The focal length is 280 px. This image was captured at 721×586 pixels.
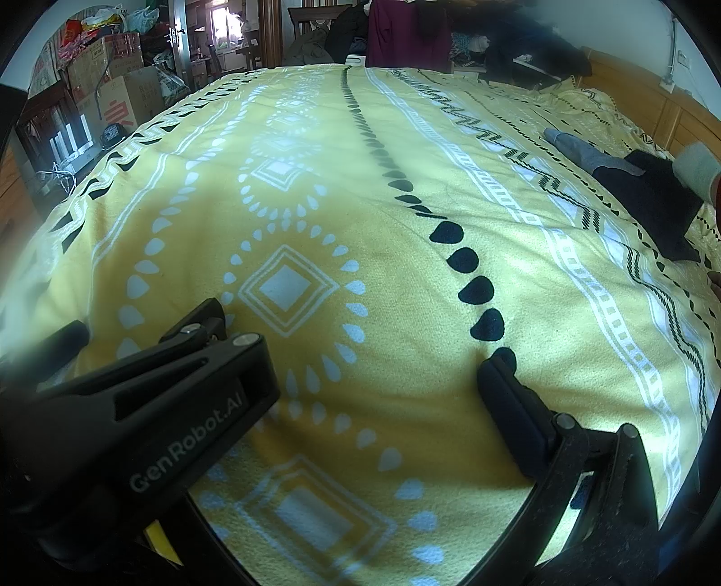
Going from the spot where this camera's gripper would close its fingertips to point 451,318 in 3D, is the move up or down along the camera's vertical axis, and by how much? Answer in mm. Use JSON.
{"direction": "up", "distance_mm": 22}

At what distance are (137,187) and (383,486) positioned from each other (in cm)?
30.2

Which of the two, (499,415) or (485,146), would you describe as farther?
(485,146)

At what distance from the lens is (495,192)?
0.205 meters

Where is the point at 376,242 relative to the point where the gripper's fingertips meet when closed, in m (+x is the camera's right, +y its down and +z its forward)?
(0.008, -0.058, 0.007)

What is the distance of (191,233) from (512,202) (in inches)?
9.43

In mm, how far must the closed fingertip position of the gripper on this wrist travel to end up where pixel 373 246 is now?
57

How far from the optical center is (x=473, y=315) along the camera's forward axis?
0.115 metres

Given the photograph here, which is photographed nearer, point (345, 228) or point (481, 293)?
point (481, 293)

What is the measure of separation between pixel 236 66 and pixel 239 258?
5.272 m

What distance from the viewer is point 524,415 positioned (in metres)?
0.067

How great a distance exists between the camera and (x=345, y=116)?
0.332m

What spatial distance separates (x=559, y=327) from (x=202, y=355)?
0.478 feet

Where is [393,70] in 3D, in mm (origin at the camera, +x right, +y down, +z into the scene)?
(141, -836, 829)

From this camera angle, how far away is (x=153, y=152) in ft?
0.804

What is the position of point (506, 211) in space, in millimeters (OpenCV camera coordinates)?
(113, -57, 183)

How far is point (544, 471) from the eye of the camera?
2.03 inches

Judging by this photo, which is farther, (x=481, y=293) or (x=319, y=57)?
(x=319, y=57)

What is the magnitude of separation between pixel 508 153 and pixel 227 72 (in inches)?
197.61

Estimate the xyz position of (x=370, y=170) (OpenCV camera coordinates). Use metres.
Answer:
(0.011, -0.094, 0.211)

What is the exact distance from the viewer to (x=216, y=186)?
0.180m

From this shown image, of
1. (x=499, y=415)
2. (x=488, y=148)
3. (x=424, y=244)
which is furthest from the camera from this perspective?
(x=488, y=148)

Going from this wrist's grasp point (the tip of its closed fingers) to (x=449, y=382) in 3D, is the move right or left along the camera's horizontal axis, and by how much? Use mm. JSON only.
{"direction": "right", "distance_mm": 34}

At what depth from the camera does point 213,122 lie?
32.4 cm

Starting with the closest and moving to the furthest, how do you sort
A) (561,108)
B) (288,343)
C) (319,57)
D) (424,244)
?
(288,343)
(424,244)
(561,108)
(319,57)

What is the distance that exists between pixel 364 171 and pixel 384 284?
125 millimetres

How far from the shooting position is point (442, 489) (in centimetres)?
7.0
